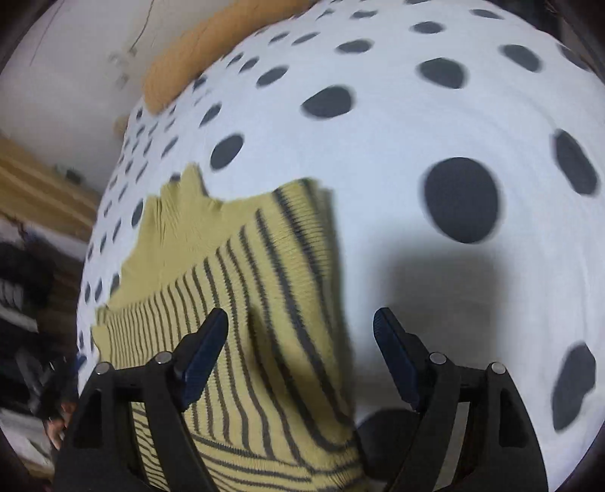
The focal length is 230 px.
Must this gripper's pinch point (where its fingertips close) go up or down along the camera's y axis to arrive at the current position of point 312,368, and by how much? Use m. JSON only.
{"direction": "down", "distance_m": 0.032}

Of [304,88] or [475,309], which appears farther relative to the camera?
[304,88]

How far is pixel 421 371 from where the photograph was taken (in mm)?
63

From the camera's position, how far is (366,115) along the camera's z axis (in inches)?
7.11

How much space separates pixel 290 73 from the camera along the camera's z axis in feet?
0.914

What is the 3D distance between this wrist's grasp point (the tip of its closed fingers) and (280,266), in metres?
0.032

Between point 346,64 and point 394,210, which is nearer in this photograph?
point 394,210

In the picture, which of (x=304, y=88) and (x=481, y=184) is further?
(x=304, y=88)

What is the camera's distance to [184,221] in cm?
25.3

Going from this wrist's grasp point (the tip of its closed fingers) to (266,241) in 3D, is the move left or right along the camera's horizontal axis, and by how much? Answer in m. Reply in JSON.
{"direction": "left", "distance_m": 0.024}

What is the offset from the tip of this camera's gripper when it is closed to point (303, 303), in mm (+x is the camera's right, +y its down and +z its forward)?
(1, -5, 2)

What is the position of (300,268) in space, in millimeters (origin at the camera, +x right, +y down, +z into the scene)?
(0, 12, 137)

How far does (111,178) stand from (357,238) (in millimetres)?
1132

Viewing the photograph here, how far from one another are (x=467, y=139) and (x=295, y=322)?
0.592 feet

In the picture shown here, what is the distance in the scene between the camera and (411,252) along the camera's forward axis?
130 mm

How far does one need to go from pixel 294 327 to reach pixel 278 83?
0.330 m

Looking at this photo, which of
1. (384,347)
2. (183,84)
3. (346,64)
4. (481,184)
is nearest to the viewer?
(384,347)

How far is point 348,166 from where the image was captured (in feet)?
0.563

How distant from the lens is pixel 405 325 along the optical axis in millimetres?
118

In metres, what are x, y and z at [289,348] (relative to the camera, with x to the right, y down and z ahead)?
(-0.006, 0.058, 0.128)

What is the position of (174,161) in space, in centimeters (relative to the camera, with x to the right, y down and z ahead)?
(-23.4, -16.3, 36.8)

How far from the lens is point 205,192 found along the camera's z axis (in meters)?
0.262

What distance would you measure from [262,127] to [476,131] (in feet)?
0.744

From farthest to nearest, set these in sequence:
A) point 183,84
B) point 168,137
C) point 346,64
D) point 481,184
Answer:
point 183,84, point 168,137, point 346,64, point 481,184

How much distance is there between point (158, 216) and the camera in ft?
0.964

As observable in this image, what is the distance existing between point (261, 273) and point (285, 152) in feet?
0.413
